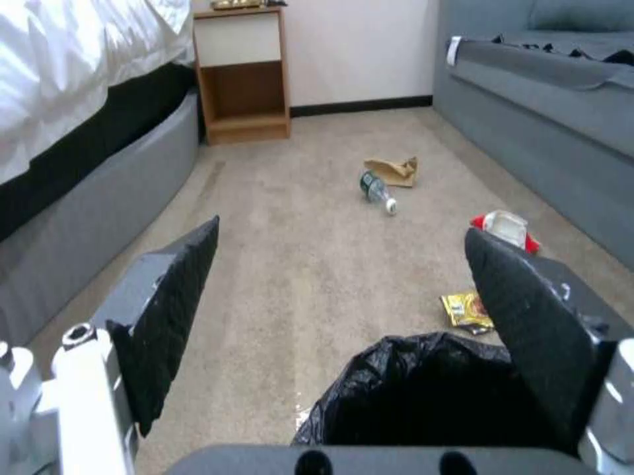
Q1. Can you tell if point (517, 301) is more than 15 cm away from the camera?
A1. no

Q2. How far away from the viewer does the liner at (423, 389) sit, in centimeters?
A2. The liner at (423, 389) sits about 22.5 cm away.

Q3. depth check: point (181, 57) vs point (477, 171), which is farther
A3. Point (181, 57) lies farther out.

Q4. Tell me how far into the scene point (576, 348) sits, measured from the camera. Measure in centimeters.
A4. Approximately 7.5 cm.

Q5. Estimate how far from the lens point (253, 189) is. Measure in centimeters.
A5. It's roughly 115.9 cm from the lens.

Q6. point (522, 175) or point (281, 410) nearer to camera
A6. Point (281, 410), it seems.

